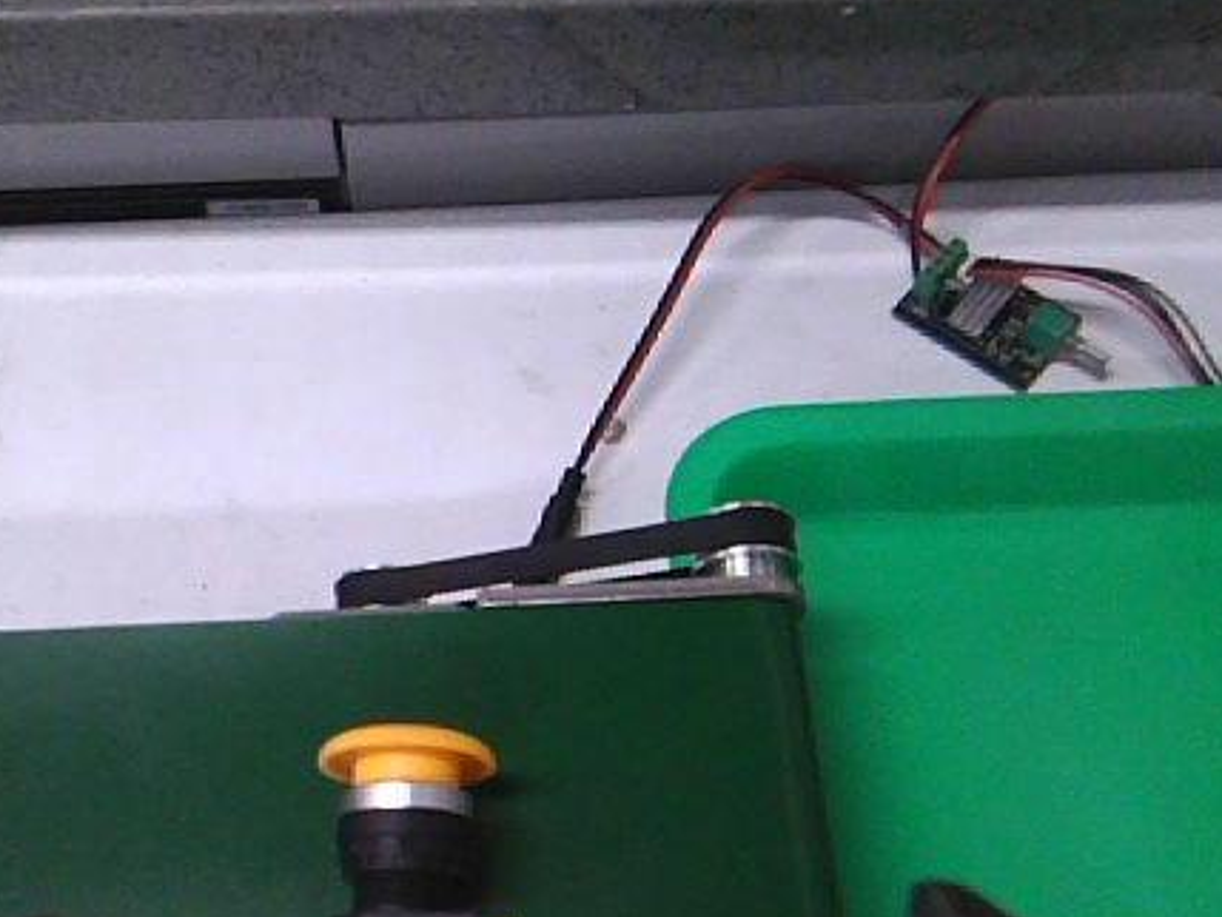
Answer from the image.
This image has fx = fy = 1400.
How far should the jaws open to grab the small circuit board? Measure in centimetres. Number only.
3.0
longest dimension the small circuit board
Measure in centimetres. Number only.
5.0
Estimate how far from the lens the small circuit board is. Measure in centimetres. Number only.
44.4
If you measured straight from the green tray at (1098, 630) to the small circuit board at (989, 317) with a ruler, what would you get? Measure in centimetres. Number only.
10.8
